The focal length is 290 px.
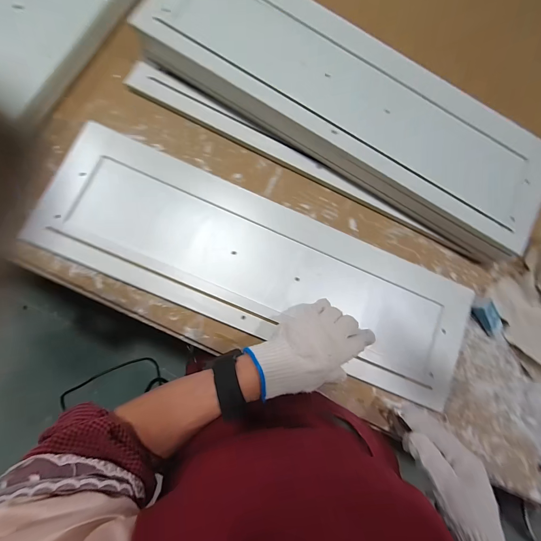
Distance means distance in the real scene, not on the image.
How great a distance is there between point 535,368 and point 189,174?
0.560 meters

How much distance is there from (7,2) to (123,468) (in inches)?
22.87

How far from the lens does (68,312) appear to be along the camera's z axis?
3.697ft

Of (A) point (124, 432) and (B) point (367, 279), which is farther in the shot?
(B) point (367, 279)

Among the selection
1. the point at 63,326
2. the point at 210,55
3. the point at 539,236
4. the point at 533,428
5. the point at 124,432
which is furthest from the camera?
the point at 63,326

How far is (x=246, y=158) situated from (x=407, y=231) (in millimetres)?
265

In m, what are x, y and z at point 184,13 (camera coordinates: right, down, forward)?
(-0.115, -0.342, 0.386)

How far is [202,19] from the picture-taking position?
0.396 m

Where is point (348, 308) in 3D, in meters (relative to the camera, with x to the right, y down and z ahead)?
(0.109, 0.053, 0.404)

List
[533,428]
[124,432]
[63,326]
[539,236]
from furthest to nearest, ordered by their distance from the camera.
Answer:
[63,326] → [539,236] → [533,428] → [124,432]

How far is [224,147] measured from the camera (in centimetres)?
42.6

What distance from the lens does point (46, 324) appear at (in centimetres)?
113.1

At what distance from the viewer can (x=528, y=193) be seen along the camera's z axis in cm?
41.5

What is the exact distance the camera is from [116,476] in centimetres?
21.4

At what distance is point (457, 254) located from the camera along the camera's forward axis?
442mm

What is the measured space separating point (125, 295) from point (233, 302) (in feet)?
0.464

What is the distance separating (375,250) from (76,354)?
3.962 ft

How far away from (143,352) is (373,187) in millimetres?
1074

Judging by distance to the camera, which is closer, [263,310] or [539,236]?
[263,310]

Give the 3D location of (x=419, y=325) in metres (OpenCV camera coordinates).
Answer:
(0.209, 0.078, 0.409)

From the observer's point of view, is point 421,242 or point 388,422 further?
point 421,242

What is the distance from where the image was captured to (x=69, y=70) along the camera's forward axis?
392mm

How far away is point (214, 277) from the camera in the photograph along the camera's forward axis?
15.43 inches
